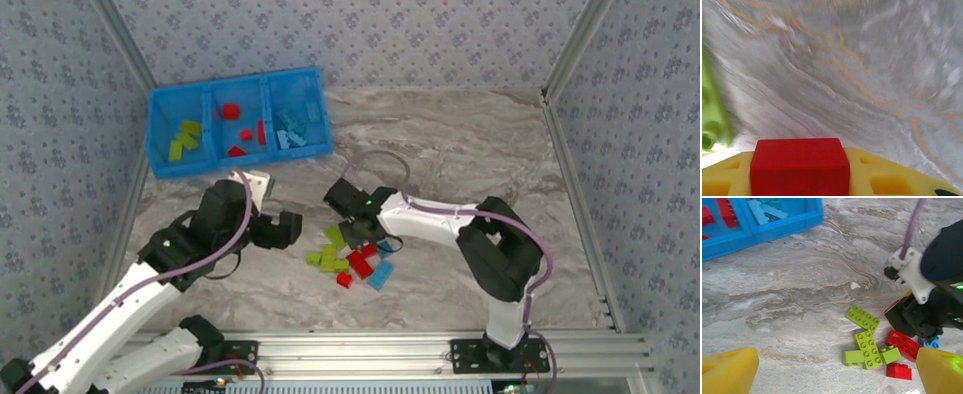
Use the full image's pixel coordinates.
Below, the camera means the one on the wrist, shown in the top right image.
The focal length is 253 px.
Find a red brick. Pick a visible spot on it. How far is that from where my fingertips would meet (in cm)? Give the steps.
Where the fingertips would meet: pixel (799, 164), depth ≈ 9.3 cm
Red brick: pixel (800, 179), depth ≈ 7.1 cm
Forward = object depth − fingertip depth = 7.1 − 9.3 = -2.2 cm
Right of the fingertips ≈ 0.0 cm
Down from the fingertips ≈ -0.4 cm
Total distance = √(forward² + right² + down²) = √((-2.2)² + 0.0² + (-0.4)²) = 2.2 cm
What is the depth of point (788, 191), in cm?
7.2
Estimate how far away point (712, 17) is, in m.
0.110
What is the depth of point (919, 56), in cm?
11.6
